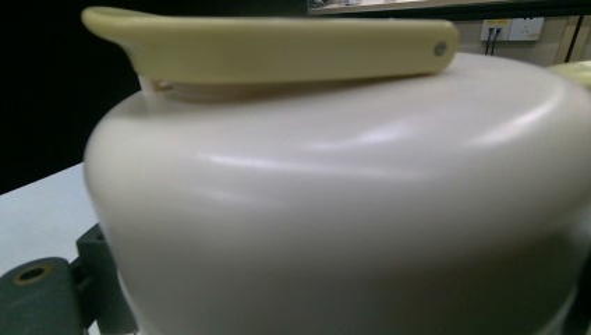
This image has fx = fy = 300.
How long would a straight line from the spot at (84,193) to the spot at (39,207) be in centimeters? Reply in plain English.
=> I get 3.9 centimetres.
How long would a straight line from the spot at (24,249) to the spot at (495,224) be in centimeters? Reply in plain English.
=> I get 32.5 centimetres.
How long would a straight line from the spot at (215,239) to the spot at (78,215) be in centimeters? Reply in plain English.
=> I get 29.7 centimetres.
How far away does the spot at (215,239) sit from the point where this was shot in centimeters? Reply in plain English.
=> It's roughly 4.7 centimetres from the lens.
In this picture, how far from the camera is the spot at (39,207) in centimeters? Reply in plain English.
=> I'd estimate 29.8 centimetres.
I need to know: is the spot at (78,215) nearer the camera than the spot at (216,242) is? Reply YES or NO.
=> NO
